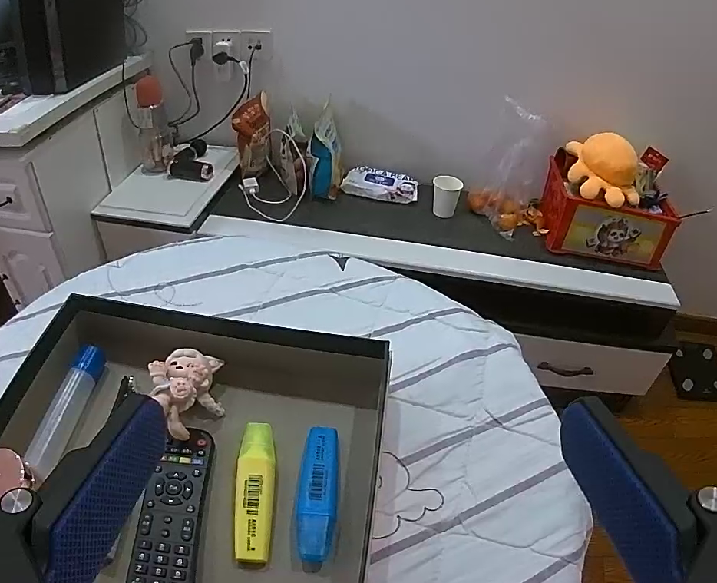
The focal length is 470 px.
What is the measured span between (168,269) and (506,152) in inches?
34.84

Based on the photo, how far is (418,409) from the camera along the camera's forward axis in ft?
1.21

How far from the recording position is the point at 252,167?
121.2cm

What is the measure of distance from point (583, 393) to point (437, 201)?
0.65 m

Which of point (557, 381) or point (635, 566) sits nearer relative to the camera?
point (635, 566)

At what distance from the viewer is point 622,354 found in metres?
1.05

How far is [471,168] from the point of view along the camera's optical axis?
1.20m

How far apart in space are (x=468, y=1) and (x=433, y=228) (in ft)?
1.83

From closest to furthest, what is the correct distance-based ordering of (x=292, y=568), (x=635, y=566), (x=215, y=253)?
(x=635, y=566), (x=292, y=568), (x=215, y=253)

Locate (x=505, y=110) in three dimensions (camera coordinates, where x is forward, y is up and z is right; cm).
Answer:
(103.2, 42.6, 35.1)

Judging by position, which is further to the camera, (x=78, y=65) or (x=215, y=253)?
(x=78, y=65)

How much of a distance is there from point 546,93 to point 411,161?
400 mm

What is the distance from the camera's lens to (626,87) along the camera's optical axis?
974mm

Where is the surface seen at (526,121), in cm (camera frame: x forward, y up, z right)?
(97.9, 38.2, 38.2)

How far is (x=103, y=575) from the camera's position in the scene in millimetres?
240

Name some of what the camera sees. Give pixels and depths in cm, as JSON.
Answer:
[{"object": "blue highlighter", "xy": [316, 494], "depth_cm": 29.2}]

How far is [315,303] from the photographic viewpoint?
455 mm

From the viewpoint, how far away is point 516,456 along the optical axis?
335mm
